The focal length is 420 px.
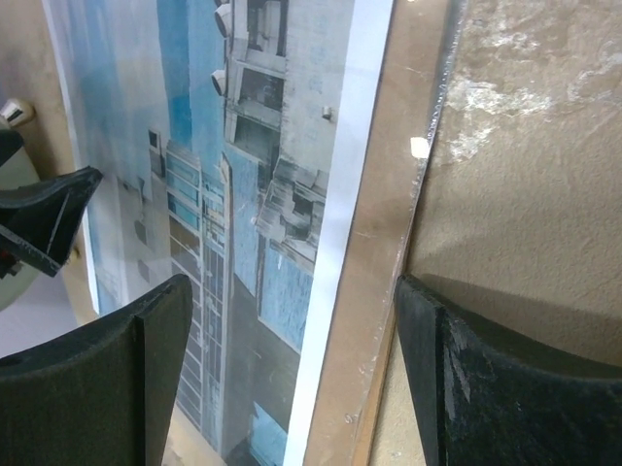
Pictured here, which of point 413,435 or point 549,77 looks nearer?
point 549,77

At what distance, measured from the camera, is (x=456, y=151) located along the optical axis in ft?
0.417

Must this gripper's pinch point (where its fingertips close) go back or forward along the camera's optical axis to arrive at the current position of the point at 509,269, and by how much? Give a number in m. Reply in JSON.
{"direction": "back", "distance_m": 0.023}

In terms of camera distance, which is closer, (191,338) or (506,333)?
(506,333)

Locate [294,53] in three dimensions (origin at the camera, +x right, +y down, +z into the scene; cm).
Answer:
(-0.6, -6.5, 15.5)

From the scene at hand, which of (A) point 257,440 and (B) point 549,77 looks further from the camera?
(A) point 257,440

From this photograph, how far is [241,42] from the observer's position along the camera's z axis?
0.565 feet

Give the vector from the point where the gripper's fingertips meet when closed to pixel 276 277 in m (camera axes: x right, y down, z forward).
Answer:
(-0.010, 0.004, 0.055)

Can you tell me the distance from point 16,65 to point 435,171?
1.490 feet

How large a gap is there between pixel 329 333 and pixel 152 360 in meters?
0.098

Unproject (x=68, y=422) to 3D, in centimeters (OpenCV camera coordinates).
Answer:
(-4.0, 3.1, 6.7)

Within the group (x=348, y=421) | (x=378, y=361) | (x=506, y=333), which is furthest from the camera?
(x=348, y=421)

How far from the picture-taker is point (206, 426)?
0.334m

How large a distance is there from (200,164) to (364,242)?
108 mm

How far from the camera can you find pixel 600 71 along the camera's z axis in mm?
98

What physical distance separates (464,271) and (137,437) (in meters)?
0.105

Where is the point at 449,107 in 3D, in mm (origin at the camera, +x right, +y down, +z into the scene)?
(40, -36, 124)

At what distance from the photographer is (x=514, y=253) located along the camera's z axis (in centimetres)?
12.4

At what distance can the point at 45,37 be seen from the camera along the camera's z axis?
328 millimetres

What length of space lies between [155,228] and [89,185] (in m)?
0.068

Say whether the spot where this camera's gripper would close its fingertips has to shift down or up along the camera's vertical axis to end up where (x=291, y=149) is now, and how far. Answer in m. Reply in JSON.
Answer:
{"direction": "up", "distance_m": 0.051}

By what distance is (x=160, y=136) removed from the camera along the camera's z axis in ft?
0.800

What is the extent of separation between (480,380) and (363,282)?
0.281 ft

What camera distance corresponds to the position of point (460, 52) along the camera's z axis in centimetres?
11.7

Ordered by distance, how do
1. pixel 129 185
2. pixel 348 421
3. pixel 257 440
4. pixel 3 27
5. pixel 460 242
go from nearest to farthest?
pixel 460 242 → pixel 348 421 → pixel 257 440 → pixel 129 185 → pixel 3 27

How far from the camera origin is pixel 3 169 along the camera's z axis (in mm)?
374

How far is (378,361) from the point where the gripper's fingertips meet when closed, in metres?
0.054
